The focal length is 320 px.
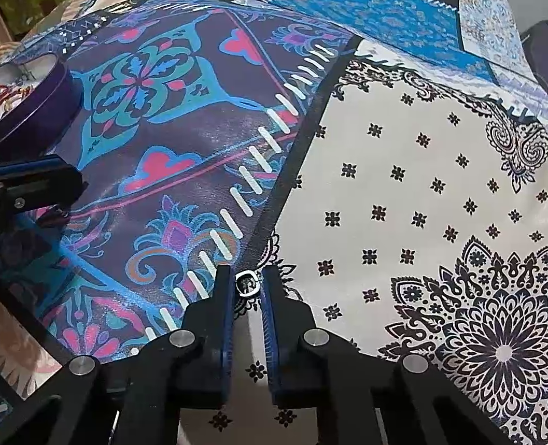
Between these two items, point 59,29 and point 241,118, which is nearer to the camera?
point 241,118

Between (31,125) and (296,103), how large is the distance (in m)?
0.143

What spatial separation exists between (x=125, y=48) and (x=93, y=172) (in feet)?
0.331

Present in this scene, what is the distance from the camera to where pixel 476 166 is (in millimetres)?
130

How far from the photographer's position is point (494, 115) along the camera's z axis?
0.139 metres

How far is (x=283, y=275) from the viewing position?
0.414ft

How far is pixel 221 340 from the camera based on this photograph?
0.082m

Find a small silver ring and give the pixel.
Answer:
(248,283)

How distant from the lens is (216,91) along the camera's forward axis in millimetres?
146

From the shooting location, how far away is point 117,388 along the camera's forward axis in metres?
0.062

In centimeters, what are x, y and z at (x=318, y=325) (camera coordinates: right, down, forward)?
(1.7, 3.9, 11.6)

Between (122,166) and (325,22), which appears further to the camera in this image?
(325,22)

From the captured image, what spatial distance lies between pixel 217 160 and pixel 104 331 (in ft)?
0.287

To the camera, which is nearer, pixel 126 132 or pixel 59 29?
pixel 126 132

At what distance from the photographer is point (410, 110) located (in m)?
0.138

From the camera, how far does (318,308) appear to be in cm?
12.0

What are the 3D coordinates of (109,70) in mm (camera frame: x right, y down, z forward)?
(-105, -98, 170)

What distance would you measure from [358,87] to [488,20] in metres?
0.430
